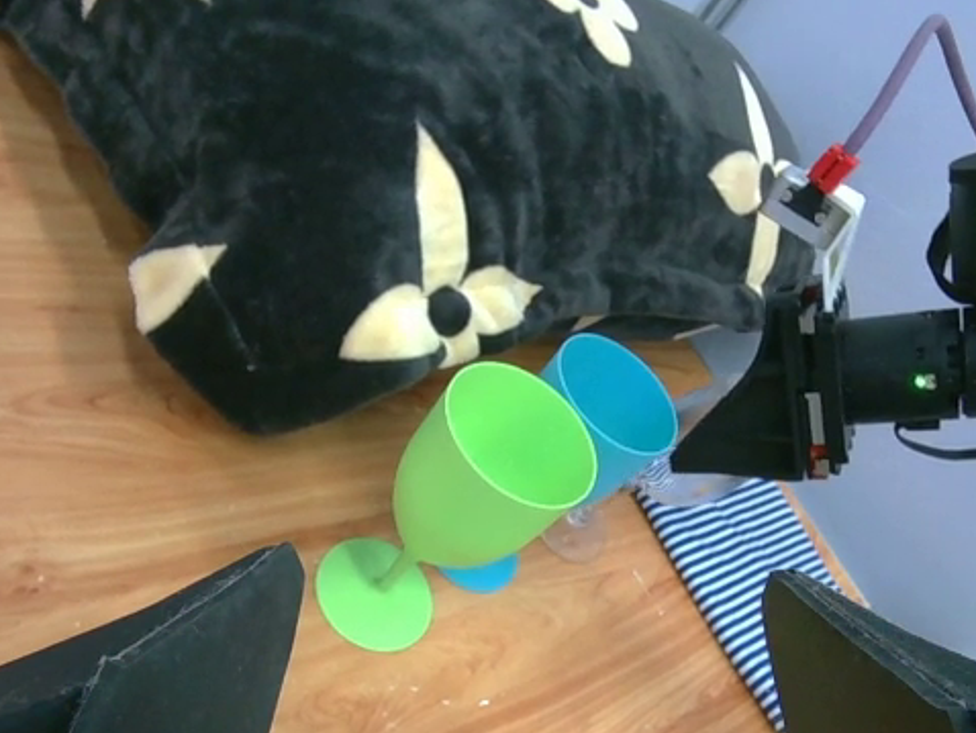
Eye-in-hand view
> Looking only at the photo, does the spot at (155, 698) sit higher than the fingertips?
Nope
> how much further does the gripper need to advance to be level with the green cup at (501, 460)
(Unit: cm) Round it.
19 cm
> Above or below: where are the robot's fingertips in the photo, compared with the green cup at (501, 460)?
Below
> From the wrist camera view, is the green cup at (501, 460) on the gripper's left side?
Yep
